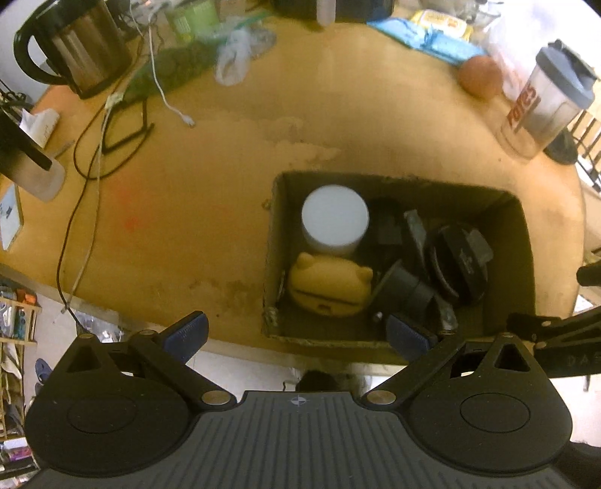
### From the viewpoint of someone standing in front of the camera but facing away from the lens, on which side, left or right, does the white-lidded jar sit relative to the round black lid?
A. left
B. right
A

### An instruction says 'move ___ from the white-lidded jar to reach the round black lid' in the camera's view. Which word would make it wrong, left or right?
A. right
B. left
B

